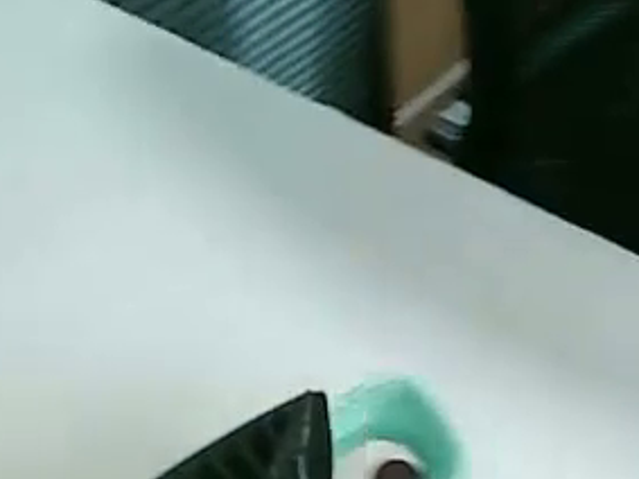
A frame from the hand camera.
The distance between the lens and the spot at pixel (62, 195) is 54.0 centimetres.
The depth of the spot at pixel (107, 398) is 45.0 centimetres.
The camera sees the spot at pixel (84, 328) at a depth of 47.8 centimetres.
